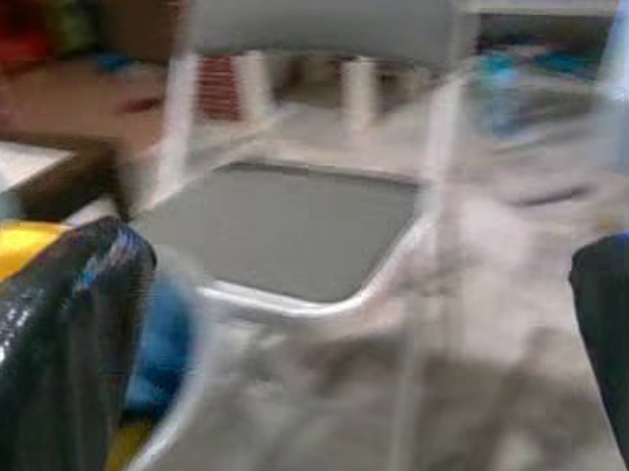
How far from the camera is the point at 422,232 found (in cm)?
87.5

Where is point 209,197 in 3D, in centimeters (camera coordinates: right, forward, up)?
(-15.7, 99.4, 5.6)

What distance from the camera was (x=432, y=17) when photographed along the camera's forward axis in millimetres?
891

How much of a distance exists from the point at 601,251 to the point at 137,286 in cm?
6.8

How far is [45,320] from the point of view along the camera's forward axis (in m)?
0.07

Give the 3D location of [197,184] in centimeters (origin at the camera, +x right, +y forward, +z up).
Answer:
(-18.1, 103.6, 7.9)

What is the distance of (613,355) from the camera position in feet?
0.30

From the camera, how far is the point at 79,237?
0.291 feet

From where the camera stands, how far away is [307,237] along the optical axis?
0.88m

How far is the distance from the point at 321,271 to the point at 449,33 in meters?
0.36

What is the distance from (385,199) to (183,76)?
371mm

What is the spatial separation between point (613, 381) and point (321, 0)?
928 millimetres

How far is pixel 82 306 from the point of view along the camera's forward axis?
0.251 feet

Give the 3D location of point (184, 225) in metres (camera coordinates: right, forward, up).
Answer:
(-0.180, 0.925, 0.014)

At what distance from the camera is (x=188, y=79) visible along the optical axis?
1.03 meters

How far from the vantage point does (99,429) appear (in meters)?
0.08
